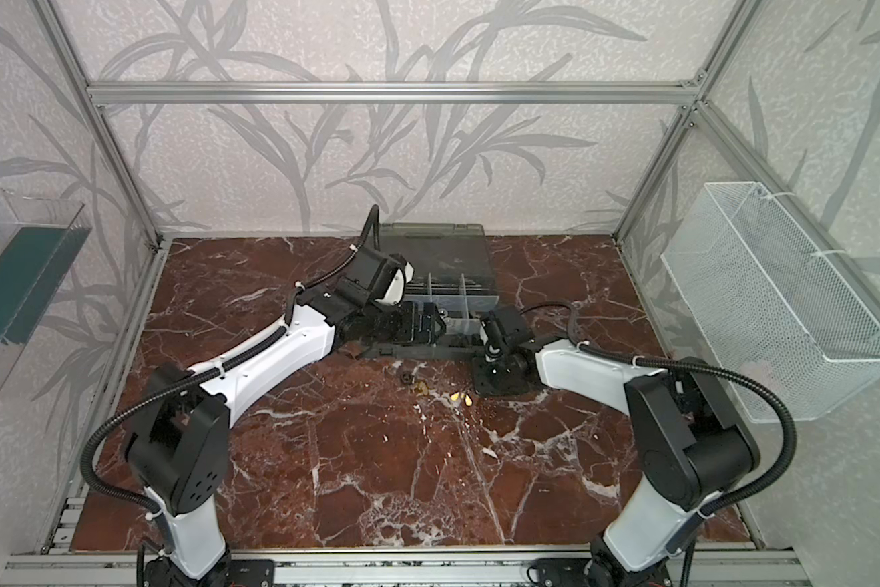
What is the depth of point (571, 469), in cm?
87.5
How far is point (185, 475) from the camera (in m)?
0.464
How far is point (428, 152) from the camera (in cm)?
111.1
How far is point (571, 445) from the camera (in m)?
0.902
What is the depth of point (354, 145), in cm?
109.0
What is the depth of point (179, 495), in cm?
46.7
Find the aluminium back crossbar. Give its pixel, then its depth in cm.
(676, 93), 96.6 cm
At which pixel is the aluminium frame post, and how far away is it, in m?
(652, 175), 1.116 m
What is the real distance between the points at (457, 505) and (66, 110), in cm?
101.4
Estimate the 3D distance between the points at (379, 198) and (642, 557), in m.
0.865
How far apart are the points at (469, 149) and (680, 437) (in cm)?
77.0
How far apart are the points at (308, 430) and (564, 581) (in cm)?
47.9
